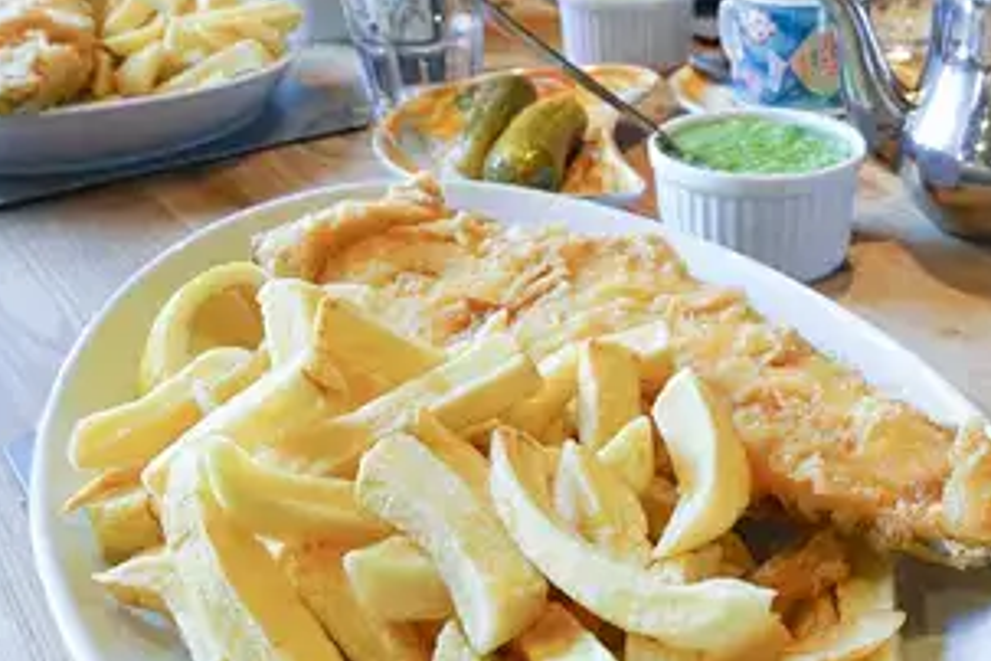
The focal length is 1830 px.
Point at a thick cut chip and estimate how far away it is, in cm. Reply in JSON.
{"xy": [609, 574], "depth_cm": 49.1}
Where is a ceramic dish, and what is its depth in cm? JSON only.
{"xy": [590, 165], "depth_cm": 84.7}
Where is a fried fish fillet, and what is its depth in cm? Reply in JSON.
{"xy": [740, 358], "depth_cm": 58.1}
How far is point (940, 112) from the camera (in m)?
0.77
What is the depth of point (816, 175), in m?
0.73
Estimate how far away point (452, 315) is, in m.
0.62
